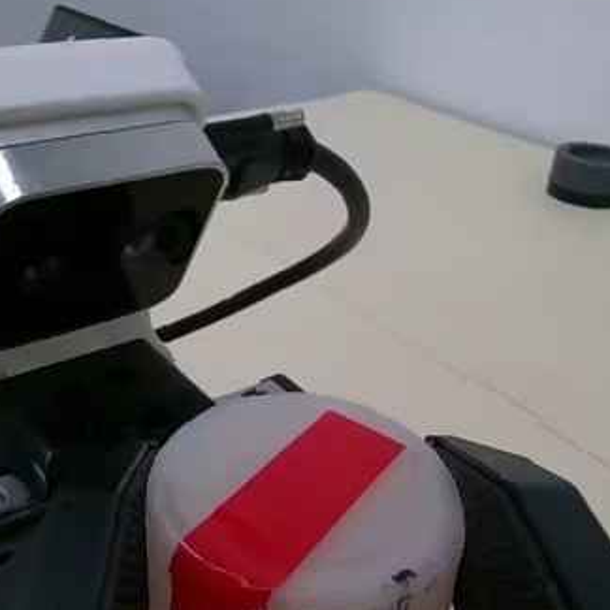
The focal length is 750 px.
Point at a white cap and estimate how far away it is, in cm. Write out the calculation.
Position in the image: (307, 518)
Opposite edges: (149, 558), (458, 558)
Size in pixels = 458 - 149 = 309 px
True size ≈ 3.4 cm
Depth = focal length · true size / size in pixels = 750 · 3.4 / 309 = 8.3 cm
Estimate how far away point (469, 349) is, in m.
0.422
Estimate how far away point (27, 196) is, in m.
0.108
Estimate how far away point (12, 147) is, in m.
0.110
